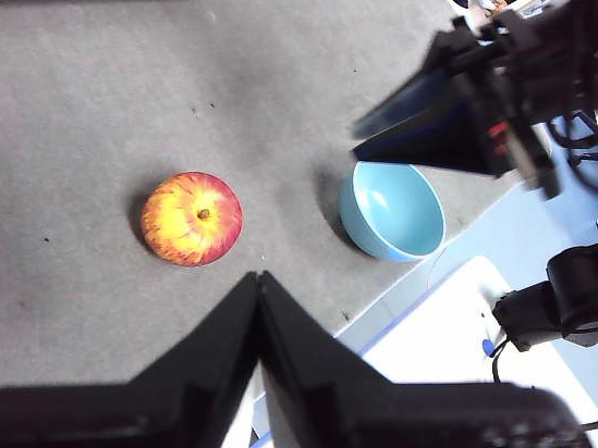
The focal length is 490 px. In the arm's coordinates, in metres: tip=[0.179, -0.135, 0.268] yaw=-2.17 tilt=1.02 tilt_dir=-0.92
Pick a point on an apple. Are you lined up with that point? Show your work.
Apple: pixel (192, 218)
Where the gripper would land if it went straight down: (73, 435)
Error right in the image ~ 0.051 m
Error up in the image ~ 0.146 m
Image right, in the arm's axes = (cos(yaw), sin(yaw)) = (cos(-2.17), sin(-2.17)) = (-0.564, -0.826)
Image up, in the arm's axes = (-sin(yaw), cos(yaw)) = (0.826, -0.564)
Move = error right * image right + error up * image up = 0.051 * (-0.564, -0.826) + 0.146 * (0.826, -0.564) = (0.092, -0.124) m
Target = tip + move = (0.179, -0.135) + (0.092, -0.124) = (0.271, -0.259) m
Distance to move = sqrt(0.092**2 + (-0.124)**2) = 0.154 m
Lined up (within 0.02 m)? 0.154 >= 0.02, so no
